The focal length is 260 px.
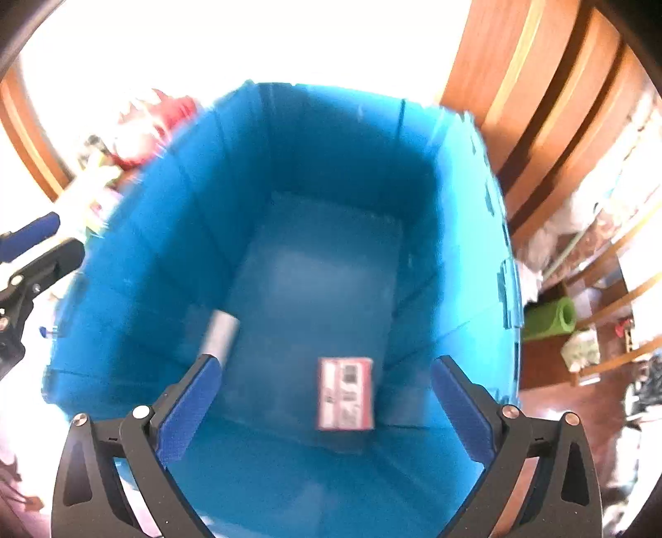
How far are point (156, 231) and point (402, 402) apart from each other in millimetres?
387

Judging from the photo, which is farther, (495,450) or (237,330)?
(237,330)

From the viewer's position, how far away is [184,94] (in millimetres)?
486

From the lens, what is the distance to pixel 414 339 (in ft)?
1.129

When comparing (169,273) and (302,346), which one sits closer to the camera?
(169,273)

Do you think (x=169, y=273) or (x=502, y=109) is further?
(x=502, y=109)

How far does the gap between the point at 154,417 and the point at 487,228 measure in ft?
0.969

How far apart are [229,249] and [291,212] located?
0.612ft

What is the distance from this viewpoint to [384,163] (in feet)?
1.503

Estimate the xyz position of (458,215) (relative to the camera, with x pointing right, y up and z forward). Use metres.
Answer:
(0.175, 0.089, 0.299)

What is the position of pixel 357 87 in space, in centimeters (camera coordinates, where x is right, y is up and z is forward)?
(5.3, 33.3, 34.0)

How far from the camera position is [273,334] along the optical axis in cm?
46.2

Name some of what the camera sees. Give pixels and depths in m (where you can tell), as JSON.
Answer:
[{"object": "white paper roll", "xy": [219, 335], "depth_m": 0.420}, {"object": "deep blue bin", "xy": [145, 269], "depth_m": 0.253}, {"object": "rolled green mat", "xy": [548, 319]}, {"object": "red-and-white wrapped pack", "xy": [346, 393], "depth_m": 0.375}]

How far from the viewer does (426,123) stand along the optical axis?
36.1 centimetres

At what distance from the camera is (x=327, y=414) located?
36.4 cm

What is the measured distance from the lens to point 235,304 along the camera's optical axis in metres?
0.482

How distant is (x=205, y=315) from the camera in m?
0.410

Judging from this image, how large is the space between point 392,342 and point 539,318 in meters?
0.874
